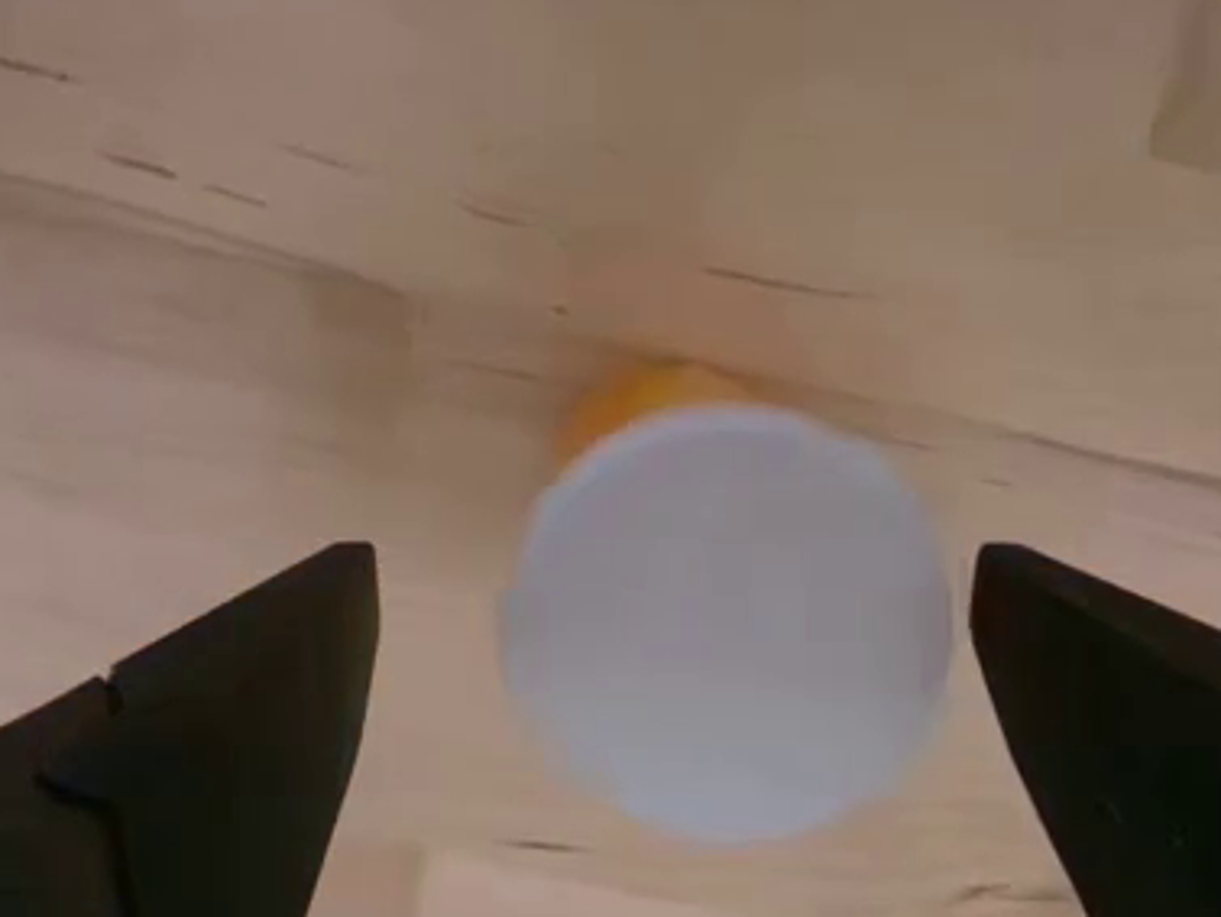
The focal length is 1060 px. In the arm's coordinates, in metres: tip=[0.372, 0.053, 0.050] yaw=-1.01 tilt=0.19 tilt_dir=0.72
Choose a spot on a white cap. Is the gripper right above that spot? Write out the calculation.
White cap: pixel (730, 626)
Going straight down, the gripper lands at: (687, 580)
Error right in the picture ≈ 0.004 m
Error up in the picture ≈ -0.001 m
Picture right, in the arm's axes = (cos(yaw), sin(yaw)) = (cos(-1.01), sin(-1.01)) = (0.532, -0.847)
Picture up, in the arm's axes = (-sin(yaw), cos(yaw)) = (0.847, 0.532)
Move = error right · picture right + error up · picture up = 0.004 · (0.532, -0.847) + (-0.001) · (0.847, 0.532) = (0.001, -0.004) m
Goal = tip + move = (0.372, 0.053) + (0.001, -0.004) = (0.373, 0.049) m
Length of the move = √(0.001² + (-0.004)²) = 0.004 m
Lined up (within 0.02 m)? 0.004 < 0.02, so yes
